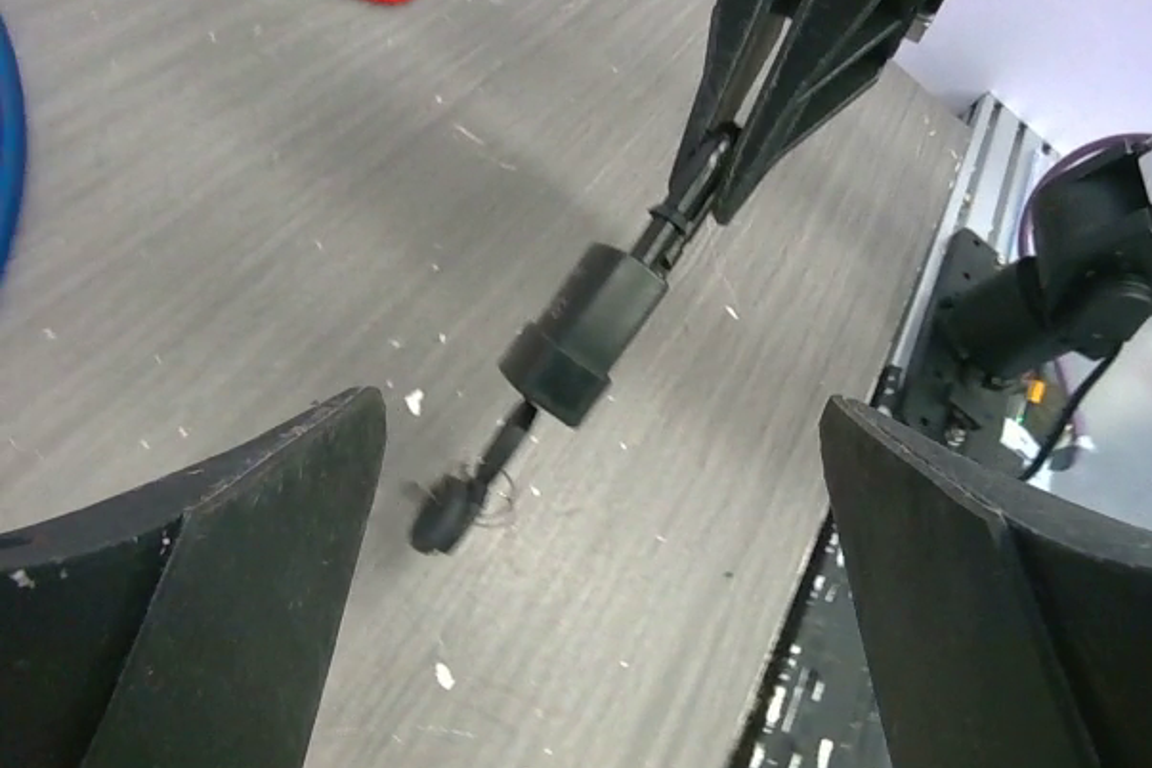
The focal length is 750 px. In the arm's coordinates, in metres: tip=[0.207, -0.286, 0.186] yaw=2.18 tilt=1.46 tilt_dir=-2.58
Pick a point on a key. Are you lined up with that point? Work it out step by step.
Key: at (455, 509)
Spot straight below the gripper: (418, 587)
Gap right in the picture ≈ -0.005 m, ignoring height (the point only appears right of the landing spot because of the viewpoint)
Gap up in the picture ≈ 0.008 m
Picture right, in the arm's axes = (cos(yaw), sin(yaw)) = (cos(2.18), sin(2.18)) = (-0.572, 0.820)
Picture up, in the arm's axes = (-sin(yaw), cos(yaw)) = (-0.820, -0.572)
Move = gap right · picture right + gap up · picture up = -0.005 · (-0.572, 0.820) + 0.008 · (-0.820, -0.572) = (-0.004, -0.009) m
Target = tip + move = (0.207, -0.286) + (-0.004, -0.009) = (0.203, -0.295) m
Distance to move = √((-0.004)² + (-0.009)²) = 0.010 m
Lined up (within 0.02 m)? 0.010 < 0.02, so yes
